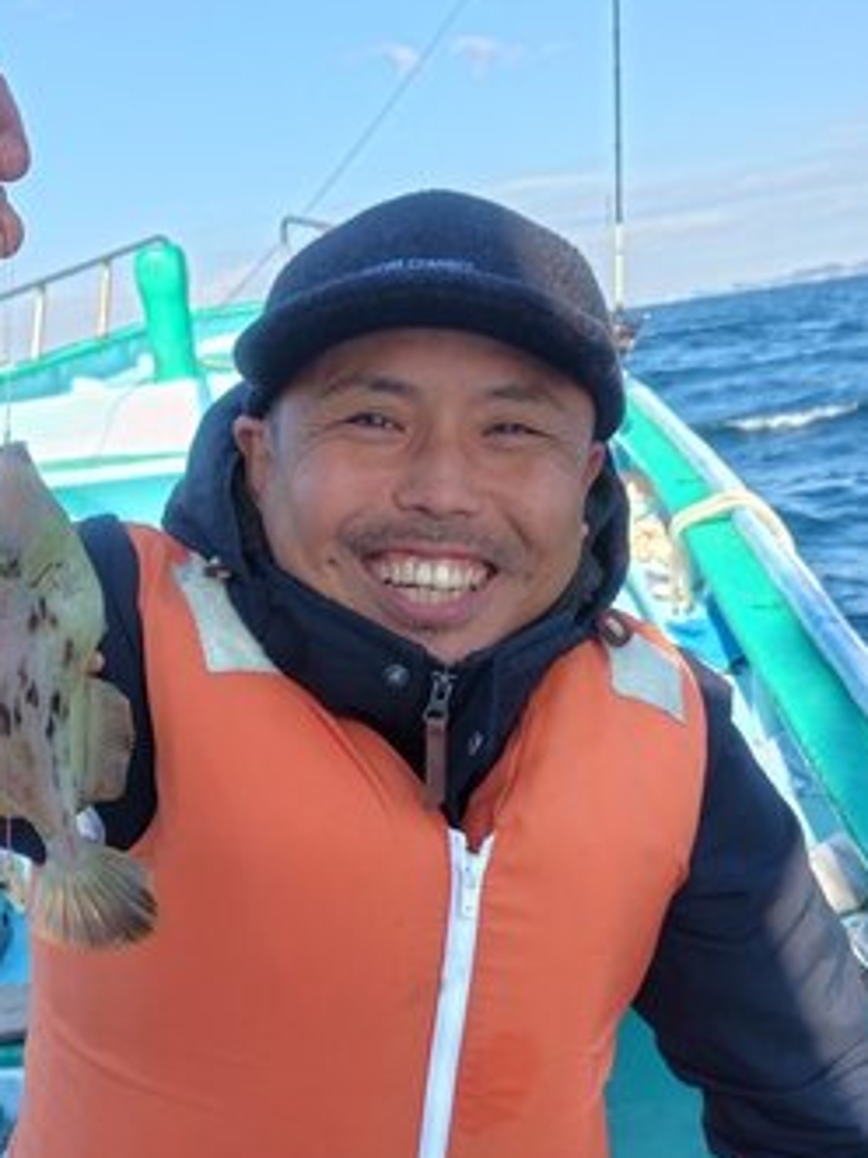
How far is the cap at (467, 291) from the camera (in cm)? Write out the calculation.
Edges: (236, 341), (622, 371)
Actual span: about 20.5 cm
Span in pixels = sqrt((622 - 236)^2 + (371 - 341)^2) = 387 px
Focal length: about 1490 px
Distance = focal length * actual span / span in pixels = 1490 * 20.5 / 387 = 78.9 cm
